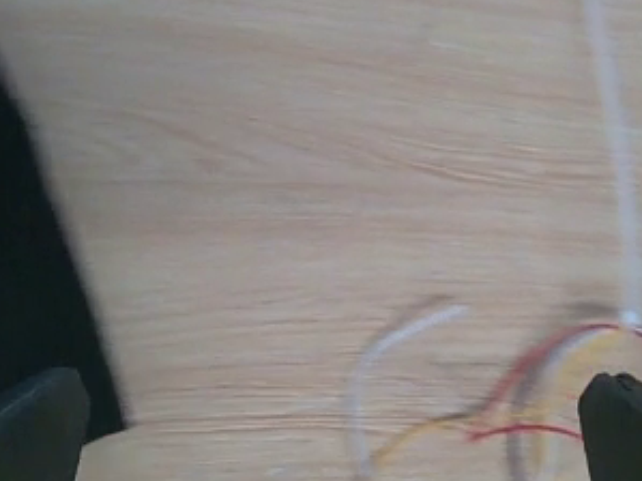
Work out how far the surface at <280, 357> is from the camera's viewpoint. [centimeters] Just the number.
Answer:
35.5
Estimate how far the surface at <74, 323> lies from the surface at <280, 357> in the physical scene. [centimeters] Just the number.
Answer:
8.9
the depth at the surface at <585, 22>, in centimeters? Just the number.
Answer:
46.7
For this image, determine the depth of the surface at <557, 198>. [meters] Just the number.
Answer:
0.422
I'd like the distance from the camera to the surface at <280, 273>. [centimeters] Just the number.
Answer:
36.8
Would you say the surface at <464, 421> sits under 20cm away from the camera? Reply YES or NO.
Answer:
NO
